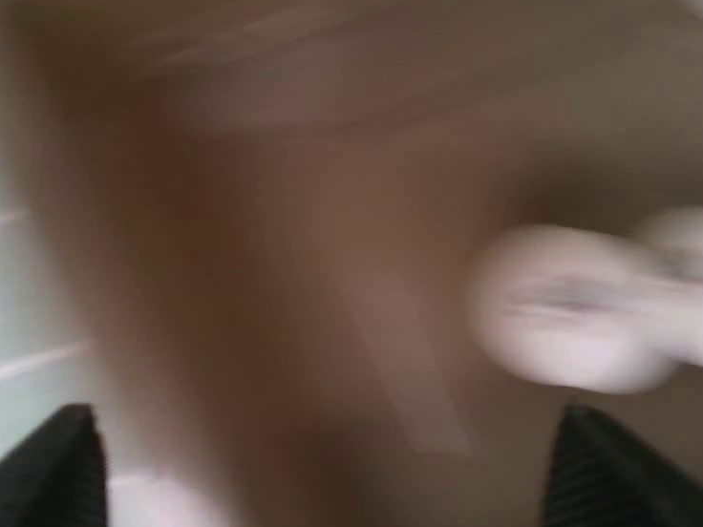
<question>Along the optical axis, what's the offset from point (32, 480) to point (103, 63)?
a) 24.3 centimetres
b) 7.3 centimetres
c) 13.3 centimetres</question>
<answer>c</answer>
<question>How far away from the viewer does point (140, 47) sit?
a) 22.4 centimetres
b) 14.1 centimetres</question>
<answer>a</answer>
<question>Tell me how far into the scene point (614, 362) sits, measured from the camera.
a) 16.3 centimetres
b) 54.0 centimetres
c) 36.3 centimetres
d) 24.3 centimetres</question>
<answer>d</answer>
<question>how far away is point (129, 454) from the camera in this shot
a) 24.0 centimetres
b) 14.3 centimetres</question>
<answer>a</answer>
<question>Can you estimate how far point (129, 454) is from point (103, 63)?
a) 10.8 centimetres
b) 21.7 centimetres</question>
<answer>a</answer>
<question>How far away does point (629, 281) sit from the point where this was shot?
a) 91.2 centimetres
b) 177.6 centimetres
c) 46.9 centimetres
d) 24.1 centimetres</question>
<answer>d</answer>
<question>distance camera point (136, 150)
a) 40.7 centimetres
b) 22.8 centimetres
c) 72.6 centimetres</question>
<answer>b</answer>
